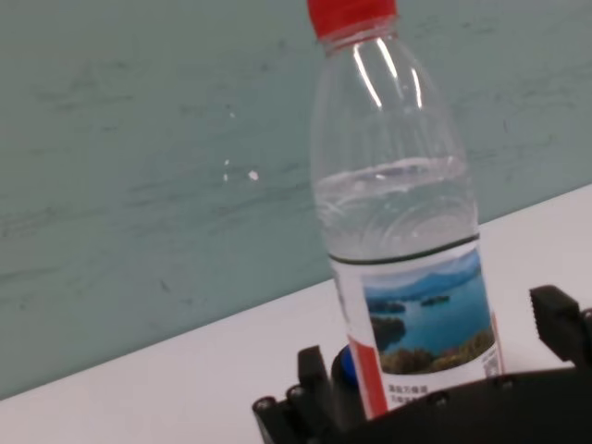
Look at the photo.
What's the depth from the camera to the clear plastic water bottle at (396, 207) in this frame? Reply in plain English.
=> The estimated depth of the clear plastic water bottle at (396, 207) from the camera is 19.7 cm.
